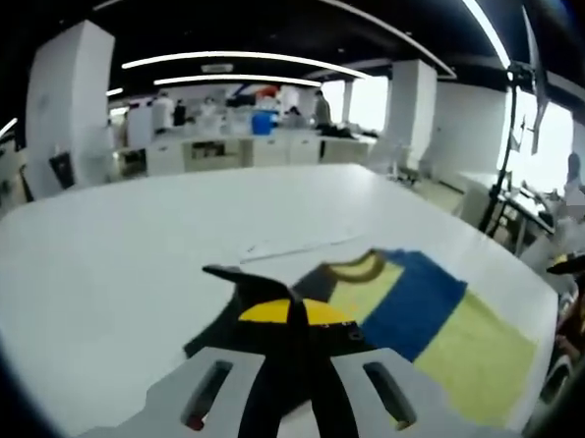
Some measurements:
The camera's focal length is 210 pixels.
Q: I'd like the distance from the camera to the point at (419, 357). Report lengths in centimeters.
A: 19
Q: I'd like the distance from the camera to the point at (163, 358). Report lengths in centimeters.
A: 18
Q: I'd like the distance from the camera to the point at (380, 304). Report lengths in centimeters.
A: 28
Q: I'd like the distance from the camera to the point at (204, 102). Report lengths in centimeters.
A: 510
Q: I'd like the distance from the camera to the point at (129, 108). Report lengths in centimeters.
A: 320
